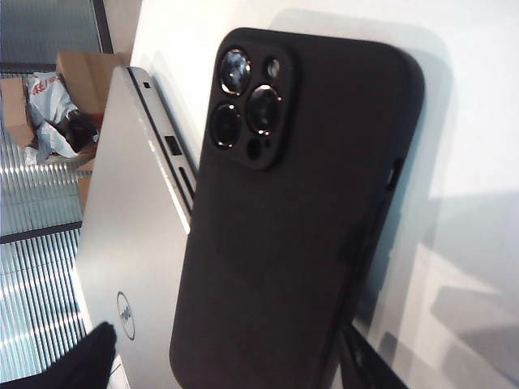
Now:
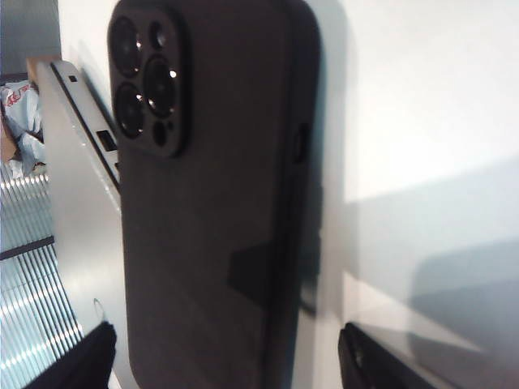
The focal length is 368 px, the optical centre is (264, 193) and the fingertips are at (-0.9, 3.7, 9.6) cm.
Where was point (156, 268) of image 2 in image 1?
[219, 265]
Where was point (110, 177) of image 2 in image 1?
[174, 179]
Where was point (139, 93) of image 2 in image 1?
[239, 112]
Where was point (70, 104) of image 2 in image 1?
[143, 108]
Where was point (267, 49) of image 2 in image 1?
[380, 96]
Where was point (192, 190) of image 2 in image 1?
[277, 200]
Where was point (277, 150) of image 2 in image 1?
[374, 177]
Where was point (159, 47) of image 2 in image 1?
[269, 77]
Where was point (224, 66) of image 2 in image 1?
[333, 103]
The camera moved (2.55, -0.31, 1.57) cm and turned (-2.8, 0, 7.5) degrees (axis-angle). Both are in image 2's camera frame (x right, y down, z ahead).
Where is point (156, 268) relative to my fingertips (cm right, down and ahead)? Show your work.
In image 1: (219, 265)
Lens distortion: small
Without the rotation = (219, 265) rotated by (2.8, 0, -7.5) degrees = (228, 252)
Shift in x = 228 - 156 = 72 px
Pixels from centre = 228 - 264 = -36 px
Depth = (focal length * move right - pixels from centre * move ahead) / shift = (368 * 2.55 - (-36) * 1.57) / 72 = (938.4 - (-56.52)) / 72 = 994.92 / 72 = 13.8 cm
Right of the camera = (x - centre x) * depth / focal length = (156 - 264) * 13.8 / 368 = -4.0 cm
Down from the camera = (y - centre y) * depth / focal length = (268 - 193) * 13.8 / 368 = 2.8 cm
From the fingertips = (right, down, depth) - fingertips = (-4.0, 2.8, 13.8) - (-0.9, 3.7, 9.6) = (-3.1, -0.9, 4.2) cm
Is that point where the fingertips would close? no
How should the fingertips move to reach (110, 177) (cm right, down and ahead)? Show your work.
In image 1: (174, 179)
Lens distortion: small
Without the rotation = (174, 179) rotated by (2.8, 0, -7.5) degrees = (172, 173)
Shift in x = 172 - 110 = 62 px
Pixels from centre = 172 - 264 = -92 px
Depth = (focal length * move right - pixels from centre * move ahead) / shift = (368 * 2.55 - (-92) * 1.57) / 62 = (938.4 - (-144.44)) / 62 = 1082.84 / 62 = 17.5 cm
Right of the camera = (x - centre x) * depth / focal length = (110 - 264) * 17.5 / 368 = -7.3 cm
Down from the camera = (y - centre y) * depth / focal length = (177 - 193) * 17.5 / 368 = -0.8 cm
From the fingertips = (right, down, depth) - fingertips = (-7.3, -0.8, 17.5) - (-0.9, 3.7, 9.6) = (-6.4, -4.5, 7.9) cm
Is that point where the fingertips would close? no
